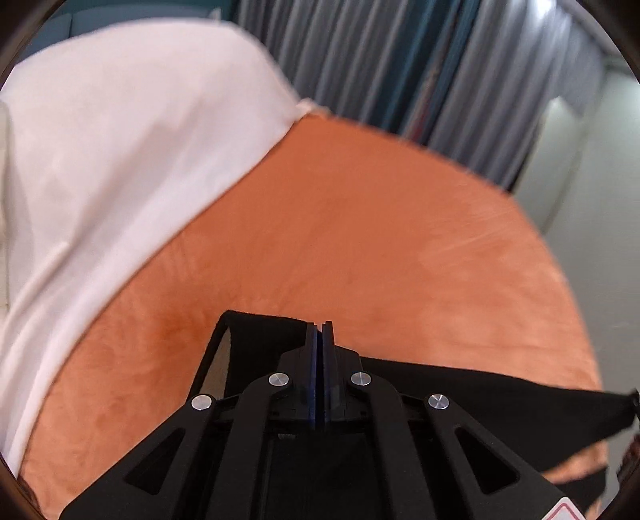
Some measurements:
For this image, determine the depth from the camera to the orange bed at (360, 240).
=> 37.7 cm
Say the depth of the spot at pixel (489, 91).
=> 104.8 cm
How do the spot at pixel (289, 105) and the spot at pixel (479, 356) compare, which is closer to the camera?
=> The spot at pixel (479, 356)
